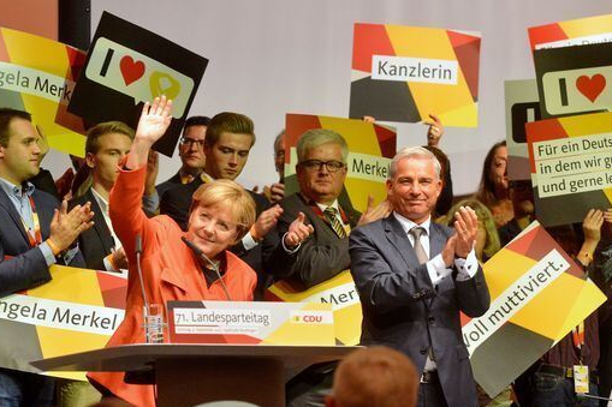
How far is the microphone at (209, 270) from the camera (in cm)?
916.4
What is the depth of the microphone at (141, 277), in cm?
887.5
